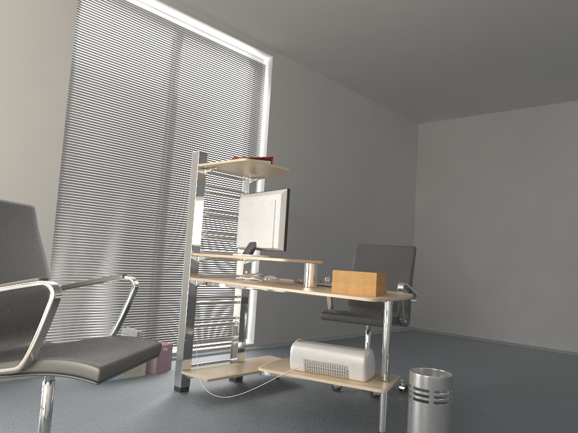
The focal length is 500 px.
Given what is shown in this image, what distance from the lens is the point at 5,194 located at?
322 centimetres

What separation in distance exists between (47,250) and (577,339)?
559 centimetres

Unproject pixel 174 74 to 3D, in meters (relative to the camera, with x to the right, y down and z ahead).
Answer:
(-0.98, -1.22, 4.29)

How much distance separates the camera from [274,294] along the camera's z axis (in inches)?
199

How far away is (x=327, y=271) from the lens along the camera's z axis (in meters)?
5.71

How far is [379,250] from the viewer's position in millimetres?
3948

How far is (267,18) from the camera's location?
4.41 meters

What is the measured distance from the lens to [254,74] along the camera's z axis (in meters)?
4.98

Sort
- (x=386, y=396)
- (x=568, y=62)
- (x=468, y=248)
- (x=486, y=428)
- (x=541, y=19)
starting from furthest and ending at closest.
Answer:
(x=468, y=248) > (x=568, y=62) > (x=541, y=19) > (x=486, y=428) > (x=386, y=396)

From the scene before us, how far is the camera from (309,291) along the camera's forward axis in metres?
2.56

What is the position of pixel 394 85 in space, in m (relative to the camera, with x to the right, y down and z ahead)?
(1.24, -1.53, 5.88)

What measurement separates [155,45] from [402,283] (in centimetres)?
276

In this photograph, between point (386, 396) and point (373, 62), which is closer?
point (386, 396)

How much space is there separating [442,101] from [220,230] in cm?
346

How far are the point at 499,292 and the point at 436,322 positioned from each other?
0.96 meters

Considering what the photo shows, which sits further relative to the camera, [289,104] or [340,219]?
[340,219]

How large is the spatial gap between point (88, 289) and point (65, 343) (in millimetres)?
1843

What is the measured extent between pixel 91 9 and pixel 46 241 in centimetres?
176

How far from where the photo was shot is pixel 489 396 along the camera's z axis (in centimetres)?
357

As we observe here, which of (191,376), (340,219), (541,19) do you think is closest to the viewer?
(191,376)

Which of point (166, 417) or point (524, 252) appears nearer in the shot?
point (166, 417)

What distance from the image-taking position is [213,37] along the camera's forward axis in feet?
15.4

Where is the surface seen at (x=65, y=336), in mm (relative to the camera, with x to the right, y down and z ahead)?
(-1594, 858, 3565)
